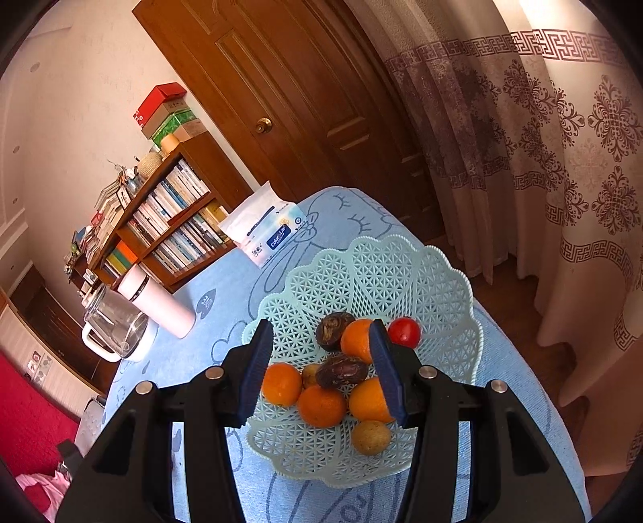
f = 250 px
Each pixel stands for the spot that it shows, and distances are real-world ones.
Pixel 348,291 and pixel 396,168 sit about 0.973 m from each other.
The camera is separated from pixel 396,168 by 1.044 m.
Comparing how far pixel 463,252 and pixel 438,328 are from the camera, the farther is pixel 463,252.
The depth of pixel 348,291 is 0.256 m.
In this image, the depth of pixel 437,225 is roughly 1.190 m.
